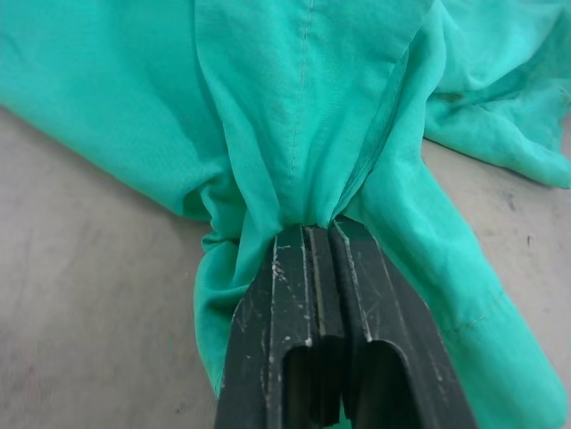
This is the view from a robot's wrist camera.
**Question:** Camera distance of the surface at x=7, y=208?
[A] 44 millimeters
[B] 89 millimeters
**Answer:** [B]

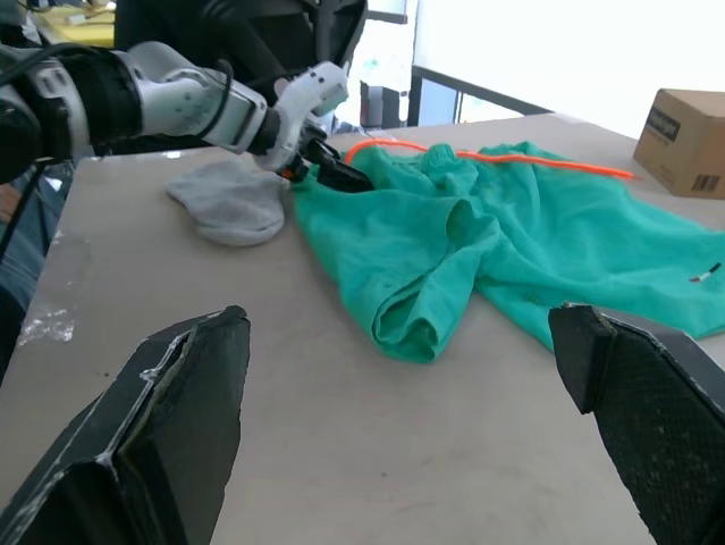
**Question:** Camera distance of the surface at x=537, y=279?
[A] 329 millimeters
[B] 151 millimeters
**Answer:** [A]

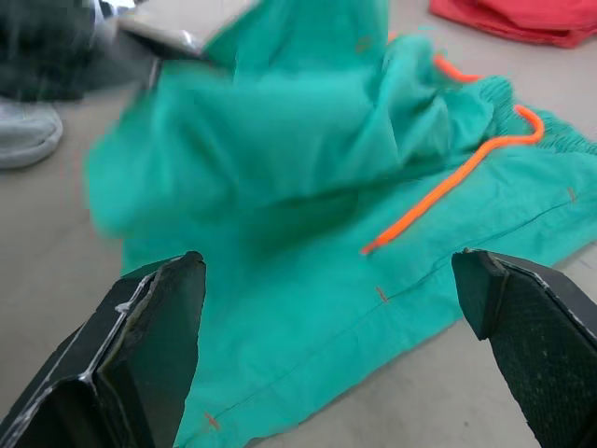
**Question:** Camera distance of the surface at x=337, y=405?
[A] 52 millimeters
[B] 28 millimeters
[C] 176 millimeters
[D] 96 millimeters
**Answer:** [C]

